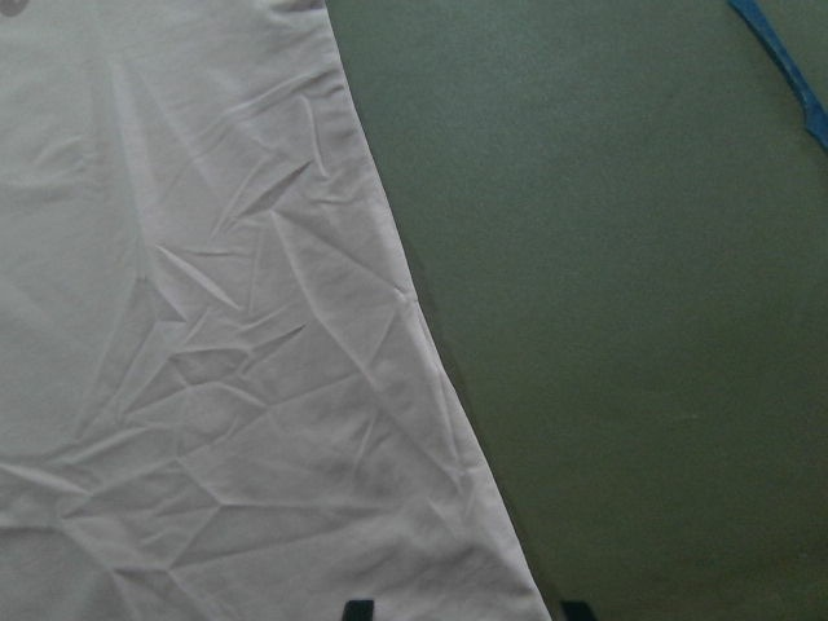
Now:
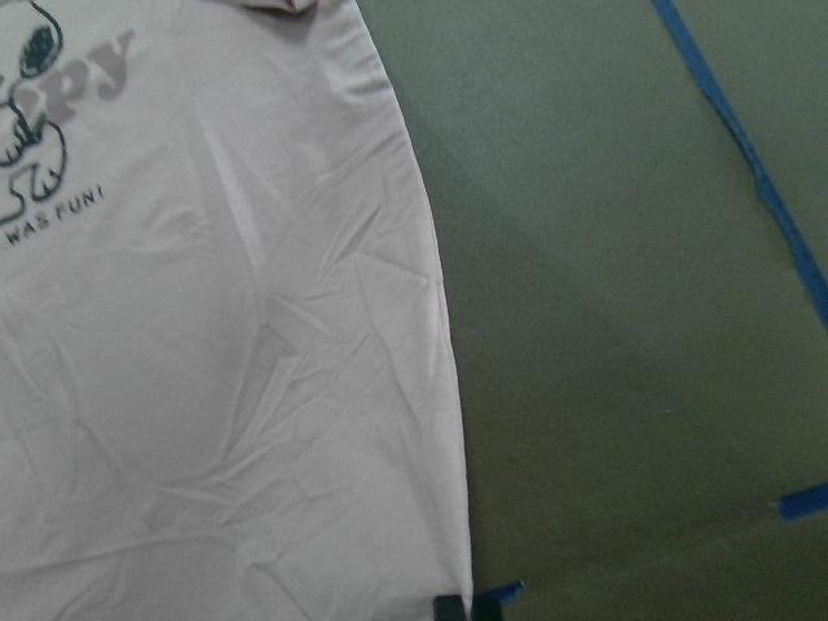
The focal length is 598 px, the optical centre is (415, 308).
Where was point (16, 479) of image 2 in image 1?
out of view
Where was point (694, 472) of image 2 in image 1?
[731, 500]
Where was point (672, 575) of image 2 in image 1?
out of view
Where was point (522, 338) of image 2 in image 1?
[497, 322]
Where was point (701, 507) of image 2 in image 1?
[743, 548]
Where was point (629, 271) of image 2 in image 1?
[638, 231]
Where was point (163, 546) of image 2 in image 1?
[42, 597]
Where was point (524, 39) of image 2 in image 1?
out of view
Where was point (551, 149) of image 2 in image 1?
[535, 79]
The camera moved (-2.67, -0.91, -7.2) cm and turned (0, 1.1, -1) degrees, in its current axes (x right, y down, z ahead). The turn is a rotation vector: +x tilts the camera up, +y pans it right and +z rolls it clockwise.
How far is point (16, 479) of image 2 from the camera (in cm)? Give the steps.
Same point in image 1: out of view, so can't triangulate
Estimated depth ≈ 32.9 cm
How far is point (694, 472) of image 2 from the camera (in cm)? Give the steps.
Same point in image 1: (731, 500)
Lens distortion: small
With the camera's turn undone = (731, 500) rotated by (0, -1.1, 1) degrees = (713, 503)
Disparity in y = 503 - 472 = 31 px
Pixels from centre = 503 - 308 = 195 px
Depth = (focal length × move down - pixels from centre × move ahead) / disparity = (598 × (-0.91) - 195 × (-7.2)) / 31 = (-544.18 - (-1404)) / 31 = 859.82 / 31 = 27.7 cm
